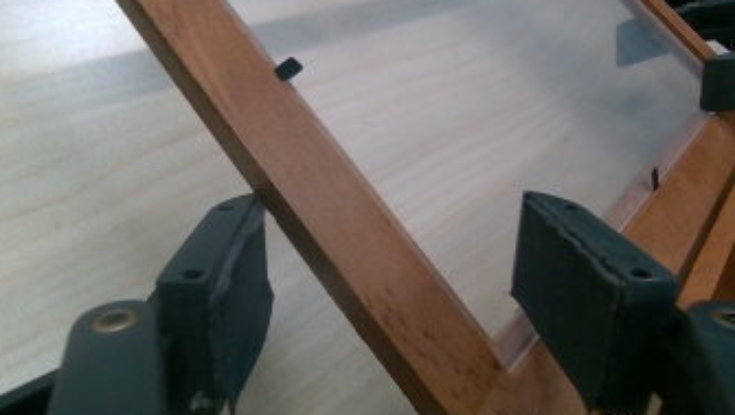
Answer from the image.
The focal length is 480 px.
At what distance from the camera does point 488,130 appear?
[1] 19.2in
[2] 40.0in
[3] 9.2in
[3] 9.2in
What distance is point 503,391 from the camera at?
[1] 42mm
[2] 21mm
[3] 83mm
[3] 83mm
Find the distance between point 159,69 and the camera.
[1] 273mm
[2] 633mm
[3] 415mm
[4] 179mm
[4] 179mm
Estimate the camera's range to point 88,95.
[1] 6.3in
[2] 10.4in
[1] 6.3in
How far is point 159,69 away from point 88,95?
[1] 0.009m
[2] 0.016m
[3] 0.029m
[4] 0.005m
[3] 0.029m
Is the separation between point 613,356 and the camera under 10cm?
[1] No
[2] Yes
[2] Yes
